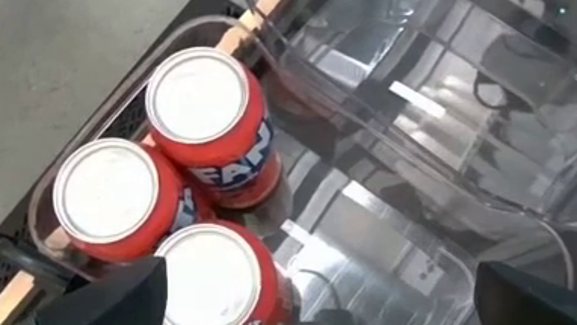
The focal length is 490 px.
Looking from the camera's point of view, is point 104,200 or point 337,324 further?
point 337,324

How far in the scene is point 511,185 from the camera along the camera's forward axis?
35.8 centimetres

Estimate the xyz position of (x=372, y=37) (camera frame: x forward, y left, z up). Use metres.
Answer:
(0.405, -0.067, 0.100)

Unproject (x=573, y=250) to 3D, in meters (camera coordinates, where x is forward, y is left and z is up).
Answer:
(0.342, -0.200, -0.062)

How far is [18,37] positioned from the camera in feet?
4.795

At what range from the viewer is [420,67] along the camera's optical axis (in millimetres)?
393

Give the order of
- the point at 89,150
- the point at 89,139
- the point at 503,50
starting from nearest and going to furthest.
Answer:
the point at 89,150 → the point at 89,139 → the point at 503,50

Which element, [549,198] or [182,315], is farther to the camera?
[549,198]

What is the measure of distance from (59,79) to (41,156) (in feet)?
0.766

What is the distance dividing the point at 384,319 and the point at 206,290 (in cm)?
16.1

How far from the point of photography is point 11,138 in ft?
4.461

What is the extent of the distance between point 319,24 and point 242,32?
0.221ft

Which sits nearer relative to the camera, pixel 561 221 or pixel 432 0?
pixel 561 221

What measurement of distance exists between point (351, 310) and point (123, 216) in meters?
0.179

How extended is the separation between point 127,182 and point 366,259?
7.19 inches

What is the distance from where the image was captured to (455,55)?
394mm

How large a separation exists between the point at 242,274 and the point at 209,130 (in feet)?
0.248

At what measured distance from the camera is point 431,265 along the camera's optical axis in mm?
344

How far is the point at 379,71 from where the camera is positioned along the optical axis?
395mm

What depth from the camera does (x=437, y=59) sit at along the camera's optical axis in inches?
15.53

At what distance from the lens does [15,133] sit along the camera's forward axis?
1.362m

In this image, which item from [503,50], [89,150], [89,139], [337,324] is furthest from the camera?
[503,50]

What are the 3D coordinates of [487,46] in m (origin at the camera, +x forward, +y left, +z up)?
(0.394, -0.156, 0.091)
